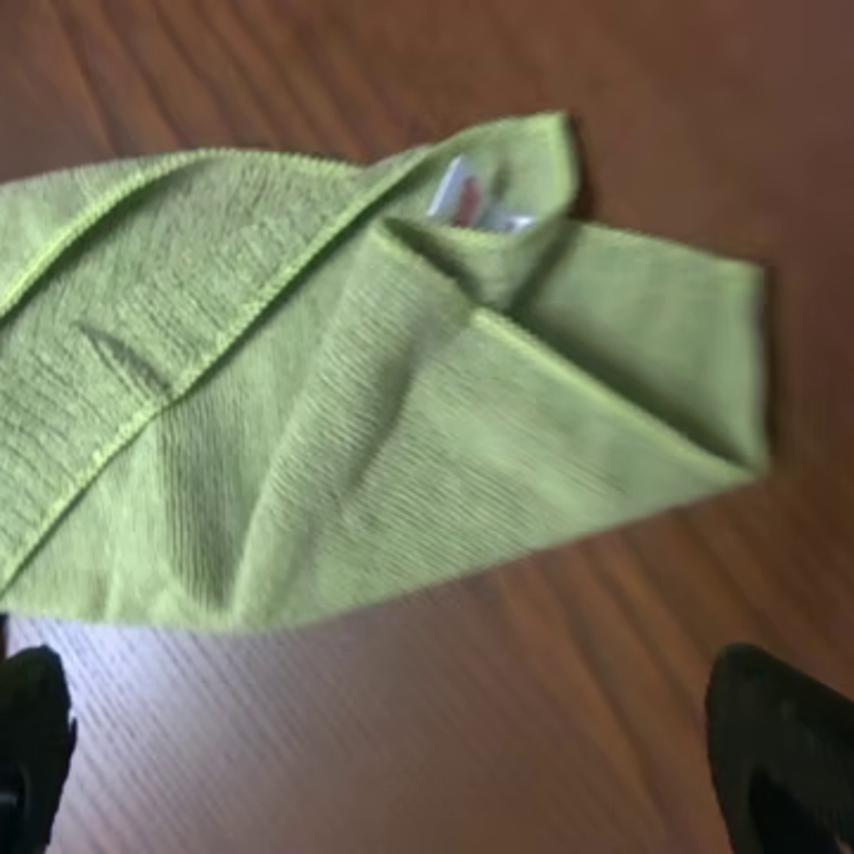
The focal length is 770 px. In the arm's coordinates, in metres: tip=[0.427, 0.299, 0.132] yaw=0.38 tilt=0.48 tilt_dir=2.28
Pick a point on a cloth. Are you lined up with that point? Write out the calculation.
Cloth: pixel (233, 399)
Spot straight below the gripper: (454, 550)
Offset right in the image ≈ -0.069 m
Offset up in the image ≈ 0.045 m
Image right, in the arm's axes = (cos(yaw), sin(yaw)) = (cos(0.38), sin(0.38)) = (0.929, 0.371)
Image up, in the arm's axes = (-sin(yaw), cos(yaw)) = (-0.371, 0.929)
Move = offset right * image right + offset up * image up = -0.069 * (0.929, 0.371) + 0.045 * (-0.371, 0.929) = (-0.081, 0.016) m
New position = tip + move = (0.427, 0.299) + (-0.081, 0.016) = (0.346, 0.315) m
Length of the move = sqrt((-0.081)^2 + 0.016^2) = 0.083 m
Lined up (within 0.02 m)? 0.083 >= 0.02, so no
